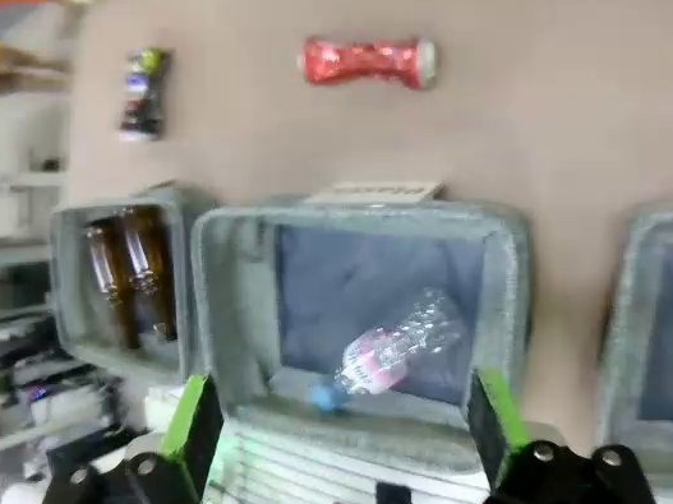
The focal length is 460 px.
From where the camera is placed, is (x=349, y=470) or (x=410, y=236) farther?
(x=349, y=470)

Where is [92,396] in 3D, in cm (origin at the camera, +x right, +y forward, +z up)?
(-128.9, 213.2, -75.8)

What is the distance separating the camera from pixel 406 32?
41.4 centimetres

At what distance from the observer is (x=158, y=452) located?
3.92 inches

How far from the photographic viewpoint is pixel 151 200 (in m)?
0.502

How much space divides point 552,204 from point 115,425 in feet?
8.163

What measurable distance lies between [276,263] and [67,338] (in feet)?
1.311

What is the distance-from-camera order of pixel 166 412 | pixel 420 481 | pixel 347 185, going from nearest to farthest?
pixel 347 185 < pixel 420 481 < pixel 166 412

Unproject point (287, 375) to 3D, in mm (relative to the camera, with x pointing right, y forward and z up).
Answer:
(-55, 507, -139)

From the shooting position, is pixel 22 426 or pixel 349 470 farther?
pixel 22 426

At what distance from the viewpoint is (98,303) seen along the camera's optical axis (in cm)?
67.9

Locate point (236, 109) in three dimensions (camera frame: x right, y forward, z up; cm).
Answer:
(-11.9, 52.8, 17.1)

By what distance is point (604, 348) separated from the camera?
353 millimetres

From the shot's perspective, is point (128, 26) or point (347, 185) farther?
point (128, 26)

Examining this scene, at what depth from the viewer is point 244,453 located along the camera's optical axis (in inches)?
30.14

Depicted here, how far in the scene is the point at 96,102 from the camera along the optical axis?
681 mm

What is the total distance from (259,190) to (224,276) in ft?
0.372

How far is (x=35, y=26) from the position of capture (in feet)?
8.008

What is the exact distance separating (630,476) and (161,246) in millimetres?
569

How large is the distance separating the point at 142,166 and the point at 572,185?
1.821 ft

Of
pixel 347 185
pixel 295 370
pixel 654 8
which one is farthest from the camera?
pixel 295 370

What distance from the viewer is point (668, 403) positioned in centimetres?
32.1

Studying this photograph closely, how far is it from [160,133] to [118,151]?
4.31 inches
